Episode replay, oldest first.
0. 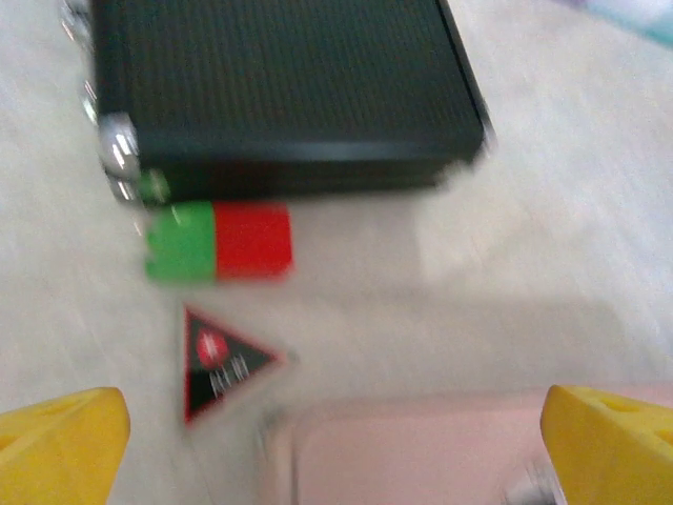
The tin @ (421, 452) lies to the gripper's right.
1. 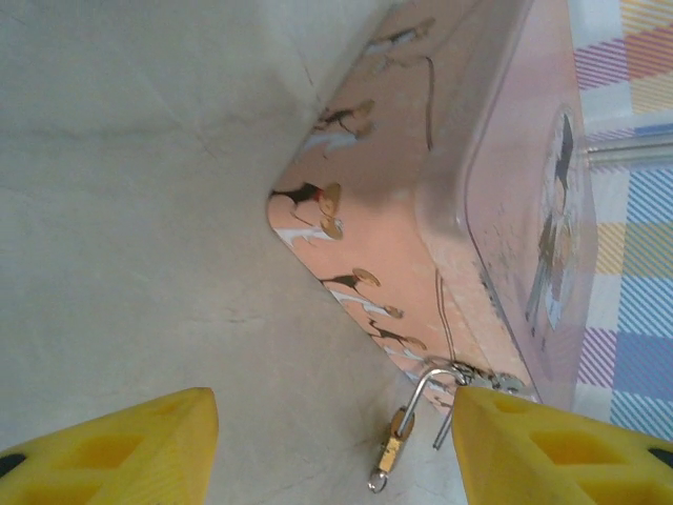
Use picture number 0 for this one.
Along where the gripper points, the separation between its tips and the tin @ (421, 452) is three centimetres.
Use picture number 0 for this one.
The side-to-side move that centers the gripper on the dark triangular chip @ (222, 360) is five centimetres left.
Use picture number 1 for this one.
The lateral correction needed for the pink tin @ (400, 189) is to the right.
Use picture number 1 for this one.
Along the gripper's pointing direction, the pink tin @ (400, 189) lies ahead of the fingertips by six centimetres.
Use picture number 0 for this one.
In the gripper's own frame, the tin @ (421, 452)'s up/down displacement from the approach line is five centimetres down.
